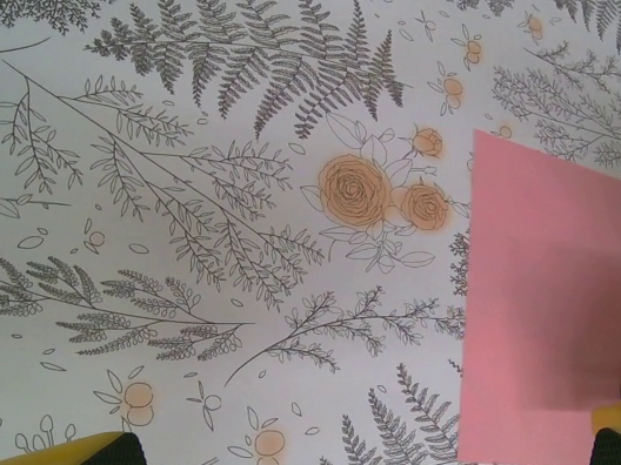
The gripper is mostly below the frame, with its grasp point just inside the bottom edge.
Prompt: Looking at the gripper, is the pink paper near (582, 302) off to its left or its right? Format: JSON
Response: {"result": "right"}

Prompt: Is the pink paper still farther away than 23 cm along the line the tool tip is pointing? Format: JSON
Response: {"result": false}

